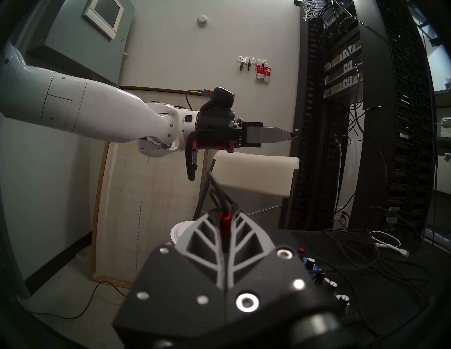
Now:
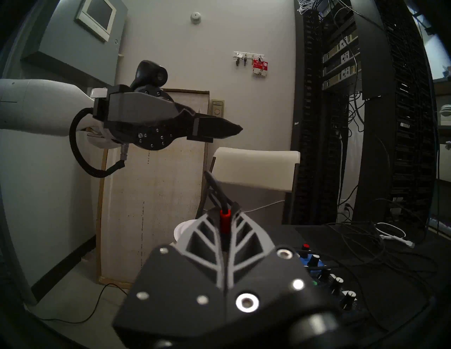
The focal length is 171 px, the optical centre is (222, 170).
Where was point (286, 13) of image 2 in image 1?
[291, 20]
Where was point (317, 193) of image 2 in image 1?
[314, 200]
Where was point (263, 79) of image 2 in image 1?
[266, 84]
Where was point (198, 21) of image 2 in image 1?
[204, 24]
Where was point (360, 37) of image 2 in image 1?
[363, 47]
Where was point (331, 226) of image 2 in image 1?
[327, 232]
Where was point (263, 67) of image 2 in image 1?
[266, 72]
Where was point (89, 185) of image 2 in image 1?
[88, 182]
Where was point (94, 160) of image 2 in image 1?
[94, 155]
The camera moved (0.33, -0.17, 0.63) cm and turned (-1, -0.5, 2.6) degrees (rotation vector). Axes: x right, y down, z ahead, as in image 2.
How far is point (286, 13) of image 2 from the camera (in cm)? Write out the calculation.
Same point in image 1: (291, 20)
Lens distortion: too large to triangulate
Depth ≈ 107.3 cm
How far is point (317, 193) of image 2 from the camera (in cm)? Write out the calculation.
Same point in image 1: (314, 200)
Lens distortion: small
Without the rotation = (314, 200) rotated by (1, 0.5, -2.6) degrees = (317, 193)
Disparity in x = 317 - 317 = 0 px, too small to triangulate
Depth ≈ 107.2 cm
